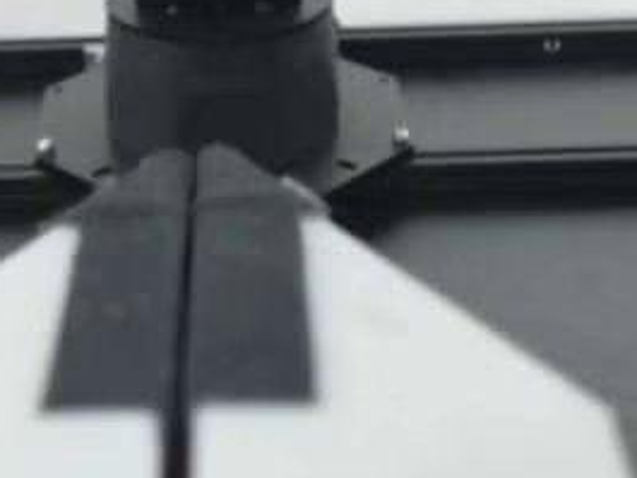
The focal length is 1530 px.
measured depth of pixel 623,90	96.0 centimeters
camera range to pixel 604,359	69.8 centimeters
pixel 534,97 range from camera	95.0 centimeters
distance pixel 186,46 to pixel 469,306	18.8 centimeters
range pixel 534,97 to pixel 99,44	27.3 centimeters
